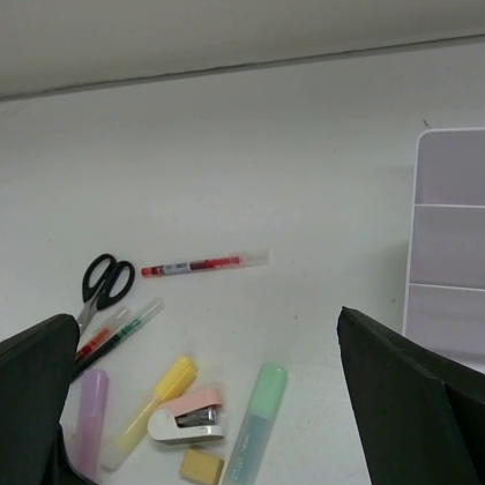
In image coordinates, must the yellow highlighter at (176,381) move up or down to reach the yellowish block at (201,468)?
down
Is the yellowish block at (201,468) narrower than 0.06 m or not? Write 1 for yes and 0 for no.
1
